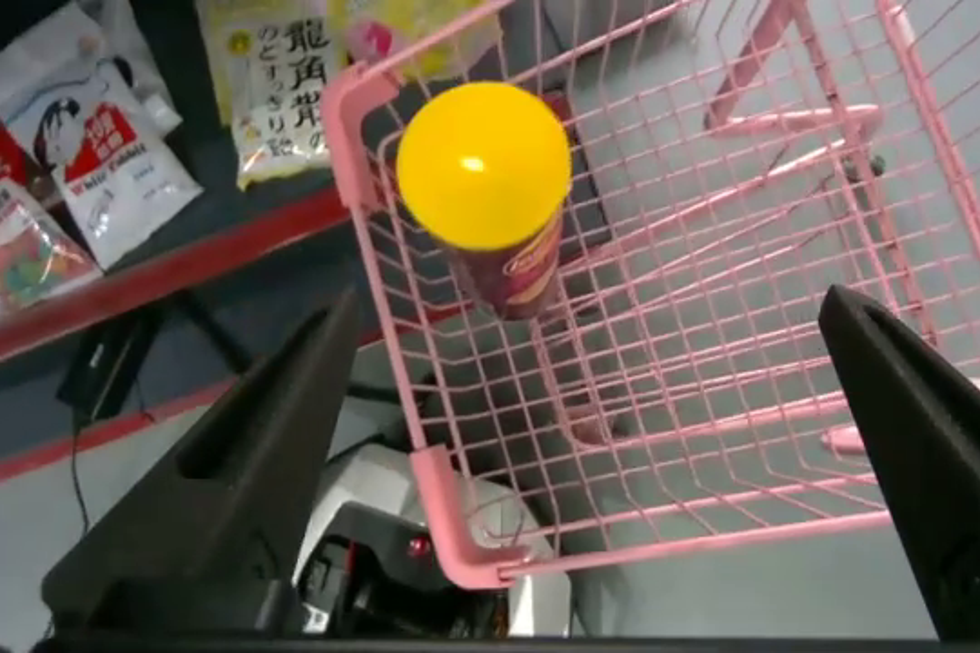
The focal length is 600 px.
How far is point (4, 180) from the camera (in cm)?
59.5
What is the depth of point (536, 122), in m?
0.24
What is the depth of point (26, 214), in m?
0.60
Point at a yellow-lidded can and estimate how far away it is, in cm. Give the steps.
Location: (485, 164)
Opposite edges: (401, 187), (559, 208)
Size in pixels = √((559 − 401)² + (208 − 187)²) = 159 px
Actual size ≈ 6.3 cm
Distance = focal length × actual size / size in pixels = 600 × 6.3 / 159 = 23.8 cm
